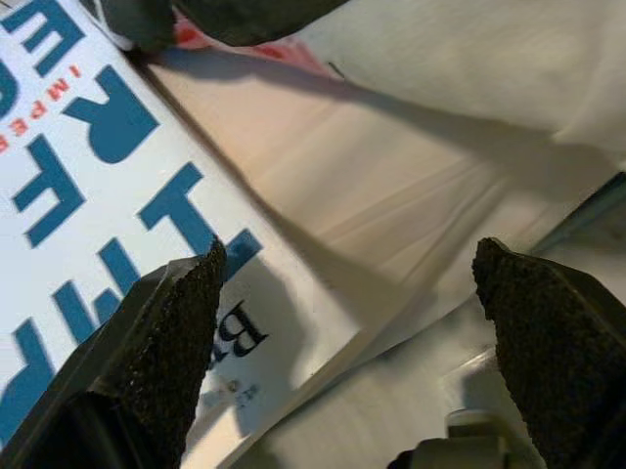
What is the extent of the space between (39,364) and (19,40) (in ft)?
0.463

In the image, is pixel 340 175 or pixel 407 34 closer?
pixel 407 34

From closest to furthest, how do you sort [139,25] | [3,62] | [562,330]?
1. [562,330]
2. [139,25]
3. [3,62]

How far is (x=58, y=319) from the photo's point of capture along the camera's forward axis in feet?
0.434

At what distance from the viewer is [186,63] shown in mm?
161

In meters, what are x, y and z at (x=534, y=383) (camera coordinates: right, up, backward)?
(0.044, -0.030, -0.078)

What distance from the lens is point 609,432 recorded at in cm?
6.0

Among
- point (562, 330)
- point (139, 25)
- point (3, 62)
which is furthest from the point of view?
point (3, 62)

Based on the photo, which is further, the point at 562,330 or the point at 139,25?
the point at 139,25

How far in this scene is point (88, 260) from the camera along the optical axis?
13.6 cm

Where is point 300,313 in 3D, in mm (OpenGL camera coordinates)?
(-3, -24, -115)

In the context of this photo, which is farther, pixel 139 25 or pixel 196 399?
pixel 139 25

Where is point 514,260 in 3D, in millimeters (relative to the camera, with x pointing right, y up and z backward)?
(46, -6, -89)

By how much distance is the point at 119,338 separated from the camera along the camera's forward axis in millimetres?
64

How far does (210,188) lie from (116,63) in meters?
0.073

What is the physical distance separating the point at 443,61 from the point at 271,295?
77 millimetres

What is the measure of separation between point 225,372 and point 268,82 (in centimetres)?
10.4

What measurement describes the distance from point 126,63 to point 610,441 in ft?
0.599

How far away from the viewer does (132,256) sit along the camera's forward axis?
133 mm

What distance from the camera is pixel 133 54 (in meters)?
0.168

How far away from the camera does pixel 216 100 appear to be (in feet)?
0.503

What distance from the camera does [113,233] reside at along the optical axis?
13.6 centimetres

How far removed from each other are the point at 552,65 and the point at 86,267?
0.475 feet
